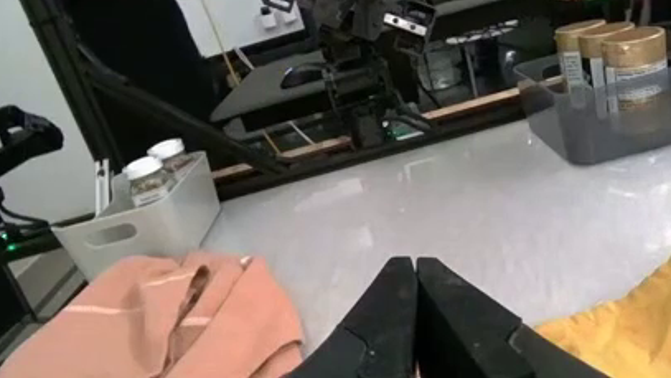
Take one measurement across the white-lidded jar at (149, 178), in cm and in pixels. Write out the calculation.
Actual size: about 4.3 cm
Edges: (131, 185), (168, 173)
Size in the image = sqrt((168 - 131)^2 + (185 - 173)^2) = 39 px
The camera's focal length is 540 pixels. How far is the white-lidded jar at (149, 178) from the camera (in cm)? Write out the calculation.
Distance = focal length * actual size / size in the image = 540 * 4.3 / 39 = 59.5 cm
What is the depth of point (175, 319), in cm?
41.0
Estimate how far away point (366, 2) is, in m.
0.56
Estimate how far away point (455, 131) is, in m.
0.76
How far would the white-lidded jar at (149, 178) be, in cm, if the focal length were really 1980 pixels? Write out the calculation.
Distance = focal length * actual size / size in the image = 1980 * 4.3 / 39 = 218.3 cm
